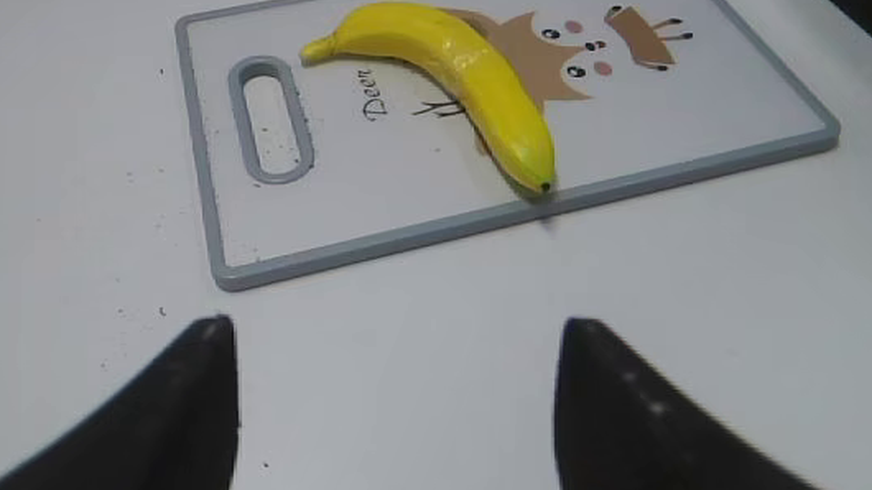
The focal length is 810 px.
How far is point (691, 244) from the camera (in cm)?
41.9
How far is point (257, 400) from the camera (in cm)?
36.7
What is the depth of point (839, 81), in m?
0.50
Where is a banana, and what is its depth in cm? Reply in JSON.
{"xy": [422, 35], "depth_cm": 48.4}
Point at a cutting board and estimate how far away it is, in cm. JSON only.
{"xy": [334, 163], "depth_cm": 45.7}
